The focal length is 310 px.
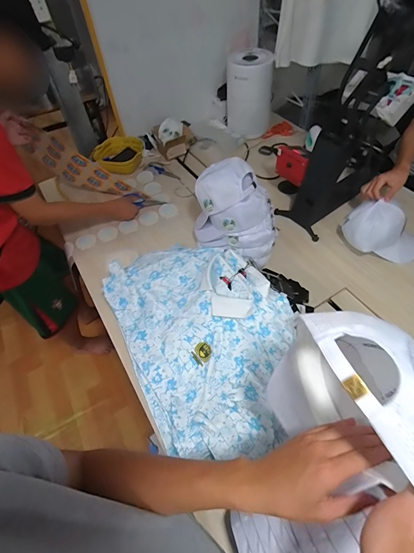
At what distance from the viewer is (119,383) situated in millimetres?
1503

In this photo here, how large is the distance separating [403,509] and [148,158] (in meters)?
1.364

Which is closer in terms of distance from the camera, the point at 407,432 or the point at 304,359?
the point at 407,432

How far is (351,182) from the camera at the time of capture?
43.53 inches

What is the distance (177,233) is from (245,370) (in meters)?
0.595

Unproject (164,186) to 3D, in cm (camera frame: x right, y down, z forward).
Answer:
(-17.5, -36.5, 124.5)

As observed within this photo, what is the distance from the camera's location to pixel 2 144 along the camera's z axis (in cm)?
65.9

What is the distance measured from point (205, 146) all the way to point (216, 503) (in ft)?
4.531

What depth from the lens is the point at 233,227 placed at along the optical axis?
874mm

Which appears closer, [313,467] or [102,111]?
[313,467]

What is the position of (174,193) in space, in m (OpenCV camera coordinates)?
(-0.131, -0.329, 1.215)

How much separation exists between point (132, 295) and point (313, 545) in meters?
0.633

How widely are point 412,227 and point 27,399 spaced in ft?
6.192

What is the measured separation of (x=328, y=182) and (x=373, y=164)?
0.305 m

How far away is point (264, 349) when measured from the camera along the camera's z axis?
0.699 meters

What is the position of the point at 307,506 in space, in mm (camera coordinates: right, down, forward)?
(104, 239, 318)

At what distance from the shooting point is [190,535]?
38.5cm

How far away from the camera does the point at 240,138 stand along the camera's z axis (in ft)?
4.490

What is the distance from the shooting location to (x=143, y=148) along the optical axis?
129.6 cm

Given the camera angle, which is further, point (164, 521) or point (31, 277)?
point (31, 277)

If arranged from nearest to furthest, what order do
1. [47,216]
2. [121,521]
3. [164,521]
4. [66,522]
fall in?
[66,522]
[121,521]
[164,521]
[47,216]

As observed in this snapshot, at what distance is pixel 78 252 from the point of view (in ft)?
3.503

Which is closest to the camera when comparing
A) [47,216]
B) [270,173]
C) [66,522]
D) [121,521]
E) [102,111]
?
[66,522]
